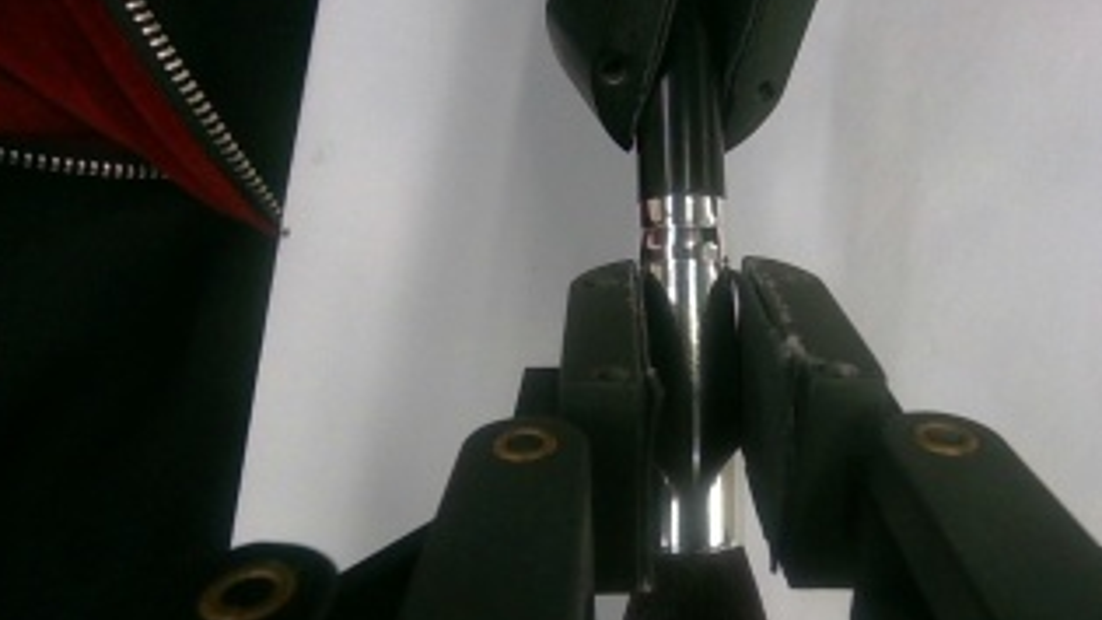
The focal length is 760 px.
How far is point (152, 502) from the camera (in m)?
0.182
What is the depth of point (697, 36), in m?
0.098
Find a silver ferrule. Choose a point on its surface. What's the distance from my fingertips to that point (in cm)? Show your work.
Where the fingertips would meet: pixel (695, 394), depth ≈ 11.2 cm
Silver ferrule: pixel (680, 218), depth ≈ 9.1 cm
Ahead = object depth - fingertip depth = 9.1 - 11.2 = -2.1 cm
Right of the fingertips ≈ -0.3 cm
Down from the fingertips ≈ -2.2 cm
Total distance = √(ahead² + right² + down²) = √((-2.1)² + (-0.3)² + (-2.2)²) = 3.1 cm
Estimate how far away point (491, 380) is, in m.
0.173
